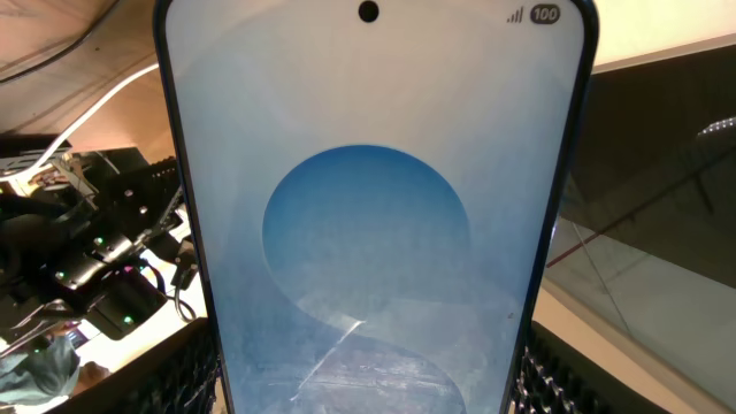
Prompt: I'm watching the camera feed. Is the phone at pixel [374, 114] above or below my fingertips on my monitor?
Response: In the shot, the phone at pixel [374, 114] is above the fingertips.

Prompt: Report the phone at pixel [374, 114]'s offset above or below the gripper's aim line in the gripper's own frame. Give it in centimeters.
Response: Estimate: 5.6 centimetres up.

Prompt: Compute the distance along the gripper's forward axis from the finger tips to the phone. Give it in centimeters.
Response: Looks like 0.5 centimetres.

